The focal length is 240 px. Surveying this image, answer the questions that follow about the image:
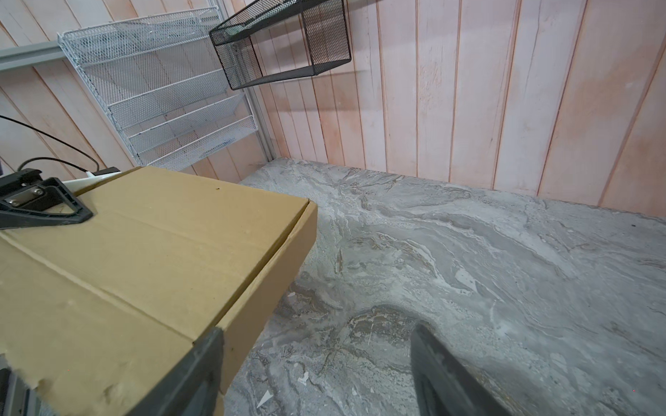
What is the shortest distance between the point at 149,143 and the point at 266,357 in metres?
0.576

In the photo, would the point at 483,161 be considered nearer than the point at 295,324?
No

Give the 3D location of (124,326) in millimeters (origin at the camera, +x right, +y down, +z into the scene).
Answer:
(-136, 72, 151)

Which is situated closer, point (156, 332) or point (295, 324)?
point (156, 332)

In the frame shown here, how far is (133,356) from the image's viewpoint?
137 millimetres

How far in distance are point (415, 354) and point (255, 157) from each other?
0.889 metres

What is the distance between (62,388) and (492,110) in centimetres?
57.0

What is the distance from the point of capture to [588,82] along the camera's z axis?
347mm

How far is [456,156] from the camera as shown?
1.643ft

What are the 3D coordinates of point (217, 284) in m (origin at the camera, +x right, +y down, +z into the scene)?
(-0.086, 0.053, 0.177)

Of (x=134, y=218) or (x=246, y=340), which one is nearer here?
(x=246, y=340)

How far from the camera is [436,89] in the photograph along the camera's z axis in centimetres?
46.4

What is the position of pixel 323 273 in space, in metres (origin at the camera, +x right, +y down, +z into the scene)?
(-0.018, 0.102, 0.408)

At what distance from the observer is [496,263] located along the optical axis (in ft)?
1.175

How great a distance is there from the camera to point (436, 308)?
1.066 ft

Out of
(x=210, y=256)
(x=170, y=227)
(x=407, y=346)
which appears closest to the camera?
(x=210, y=256)

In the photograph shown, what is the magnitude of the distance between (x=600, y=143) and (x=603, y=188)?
66mm

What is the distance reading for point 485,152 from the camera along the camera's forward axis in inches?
18.30

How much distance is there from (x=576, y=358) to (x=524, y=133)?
0.999 feet

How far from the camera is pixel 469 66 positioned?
41.6 centimetres

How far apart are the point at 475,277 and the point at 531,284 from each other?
0.193ft

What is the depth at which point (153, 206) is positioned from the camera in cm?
25.5

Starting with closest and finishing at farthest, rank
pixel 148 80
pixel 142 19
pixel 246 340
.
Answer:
pixel 246 340, pixel 142 19, pixel 148 80
